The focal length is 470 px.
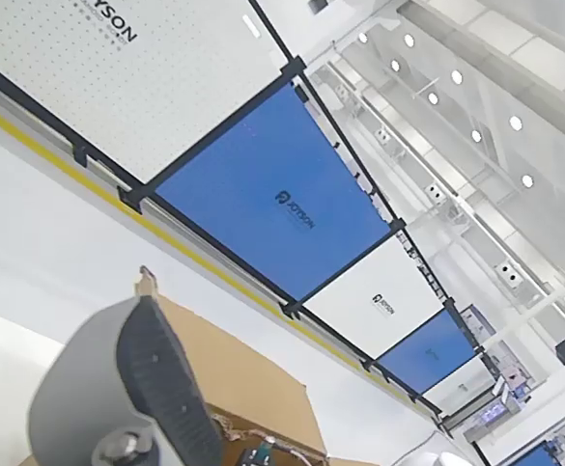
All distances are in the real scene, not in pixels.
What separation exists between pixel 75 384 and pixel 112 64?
8.110 ft

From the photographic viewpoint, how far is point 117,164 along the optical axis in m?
2.605

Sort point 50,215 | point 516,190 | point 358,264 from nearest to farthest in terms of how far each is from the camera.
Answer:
point 50,215 → point 358,264 → point 516,190

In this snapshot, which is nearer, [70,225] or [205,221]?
[70,225]

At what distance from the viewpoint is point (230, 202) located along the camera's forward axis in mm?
2940

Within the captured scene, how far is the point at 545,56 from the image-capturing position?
17.946 ft

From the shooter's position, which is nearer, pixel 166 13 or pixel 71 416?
pixel 71 416

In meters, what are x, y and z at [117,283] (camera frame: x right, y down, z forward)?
(-0.676, 0.215, 2.076)

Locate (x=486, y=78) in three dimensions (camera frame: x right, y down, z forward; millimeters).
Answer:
(2846, -2217, 6449)

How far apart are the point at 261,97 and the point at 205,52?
1.139 feet

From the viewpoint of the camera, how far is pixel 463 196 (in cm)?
690.9

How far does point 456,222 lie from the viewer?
664.5cm

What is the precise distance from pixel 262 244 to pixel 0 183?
5.130 feet

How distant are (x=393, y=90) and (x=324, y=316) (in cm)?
507.2

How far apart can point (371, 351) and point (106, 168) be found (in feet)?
9.462

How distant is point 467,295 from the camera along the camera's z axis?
20.569 ft

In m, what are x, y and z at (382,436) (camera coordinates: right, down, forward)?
(0.776, 1.628, 3.453)

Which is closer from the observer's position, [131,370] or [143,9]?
[131,370]

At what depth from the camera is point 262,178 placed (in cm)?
291.7

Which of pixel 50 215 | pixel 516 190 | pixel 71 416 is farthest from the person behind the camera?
pixel 516 190

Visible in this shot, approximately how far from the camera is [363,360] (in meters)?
4.362

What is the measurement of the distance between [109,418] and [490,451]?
620.3 cm

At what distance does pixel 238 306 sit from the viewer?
291.4 cm
